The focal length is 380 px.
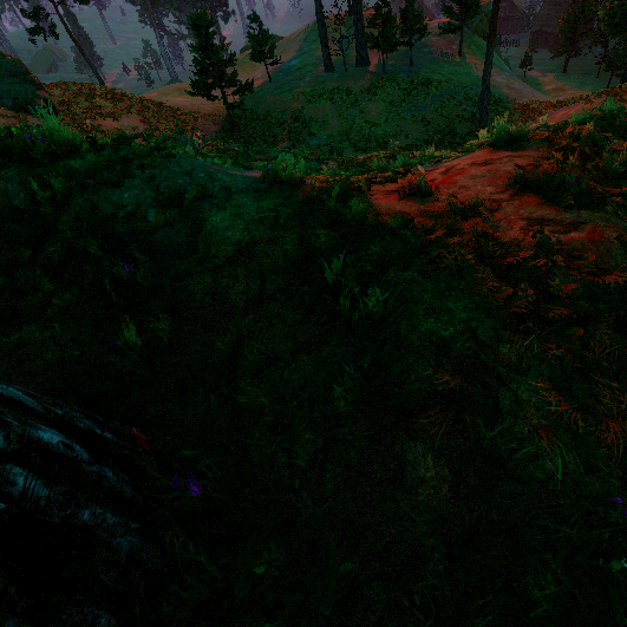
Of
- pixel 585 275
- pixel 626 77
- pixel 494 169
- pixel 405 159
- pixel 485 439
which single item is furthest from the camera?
pixel 626 77

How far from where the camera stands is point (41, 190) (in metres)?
3.90

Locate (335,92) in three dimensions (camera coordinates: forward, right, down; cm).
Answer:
(3251, 204, -1984)

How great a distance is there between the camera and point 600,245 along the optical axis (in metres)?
3.00

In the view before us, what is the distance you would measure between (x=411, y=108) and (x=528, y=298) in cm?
3315

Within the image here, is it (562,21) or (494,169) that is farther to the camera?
(562,21)

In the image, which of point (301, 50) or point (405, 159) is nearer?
point (405, 159)

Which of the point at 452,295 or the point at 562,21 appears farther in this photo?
the point at 562,21

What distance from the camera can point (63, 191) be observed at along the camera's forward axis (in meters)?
3.80

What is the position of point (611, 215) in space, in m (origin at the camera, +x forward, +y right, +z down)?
(3.41, 2.88, -0.95)

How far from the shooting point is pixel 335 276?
2597 millimetres

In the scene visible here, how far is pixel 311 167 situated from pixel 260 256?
41.1 ft

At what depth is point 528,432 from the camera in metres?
2.00

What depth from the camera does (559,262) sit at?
2.74 metres

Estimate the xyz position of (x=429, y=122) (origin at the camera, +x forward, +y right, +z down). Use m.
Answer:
(28.90, 9.35, -15.46)

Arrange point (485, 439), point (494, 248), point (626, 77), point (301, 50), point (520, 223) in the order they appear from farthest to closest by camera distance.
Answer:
point (301, 50) → point (626, 77) → point (520, 223) → point (494, 248) → point (485, 439)

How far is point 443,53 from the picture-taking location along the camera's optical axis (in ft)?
126

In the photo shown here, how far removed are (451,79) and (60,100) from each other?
31109 mm

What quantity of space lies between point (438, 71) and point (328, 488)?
41093mm

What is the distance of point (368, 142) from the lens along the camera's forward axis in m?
28.4

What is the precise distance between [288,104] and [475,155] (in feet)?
108

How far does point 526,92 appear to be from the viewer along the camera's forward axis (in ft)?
110

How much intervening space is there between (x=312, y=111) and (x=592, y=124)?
102 feet
